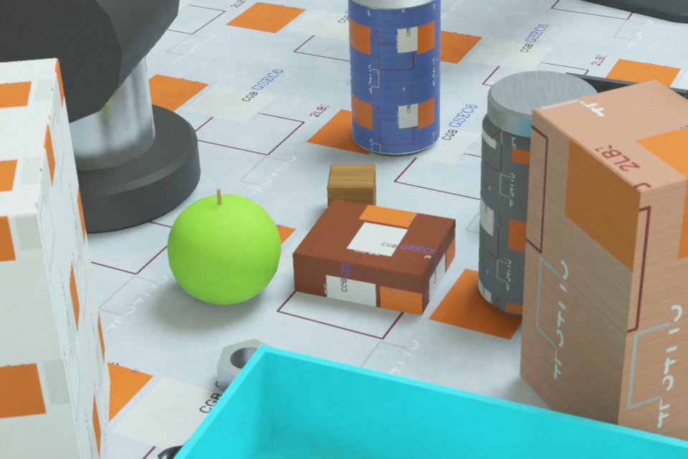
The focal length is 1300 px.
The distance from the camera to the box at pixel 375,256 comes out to 792 mm.
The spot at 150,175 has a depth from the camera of 877 mm.
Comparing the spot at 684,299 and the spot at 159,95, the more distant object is the spot at 159,95.
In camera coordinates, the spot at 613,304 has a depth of 620 mm.
